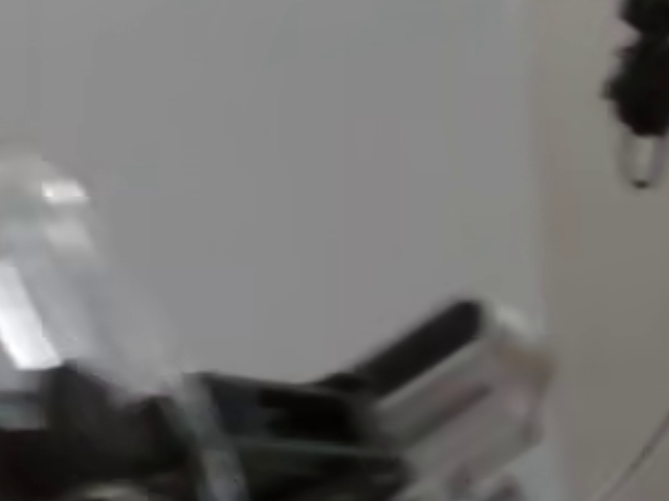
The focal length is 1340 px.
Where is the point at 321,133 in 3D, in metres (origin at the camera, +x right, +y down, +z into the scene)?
(-0.008, -0.071, 0.811)

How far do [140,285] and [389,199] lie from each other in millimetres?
156

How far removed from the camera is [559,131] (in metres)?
1.78

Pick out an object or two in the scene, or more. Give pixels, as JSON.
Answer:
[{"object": "see-through lens", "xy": [93, 433]}]

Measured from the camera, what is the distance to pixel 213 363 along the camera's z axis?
0.80 metres

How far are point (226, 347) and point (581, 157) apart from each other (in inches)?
41.50

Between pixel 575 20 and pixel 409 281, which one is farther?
pixel 575 20

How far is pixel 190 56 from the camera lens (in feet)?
2.73

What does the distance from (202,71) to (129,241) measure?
0.11 m

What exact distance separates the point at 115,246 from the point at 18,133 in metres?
0.09

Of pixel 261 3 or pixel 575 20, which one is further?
pixel 575 20

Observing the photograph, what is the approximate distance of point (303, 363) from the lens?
0.79 meters

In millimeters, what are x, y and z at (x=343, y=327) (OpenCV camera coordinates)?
(5, 45, 791)

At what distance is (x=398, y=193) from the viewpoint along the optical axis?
2.619ft

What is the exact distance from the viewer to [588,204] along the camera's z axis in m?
1.74

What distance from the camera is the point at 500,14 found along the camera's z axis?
2.653 ft

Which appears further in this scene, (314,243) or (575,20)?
(575,20)

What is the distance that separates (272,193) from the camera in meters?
0.81
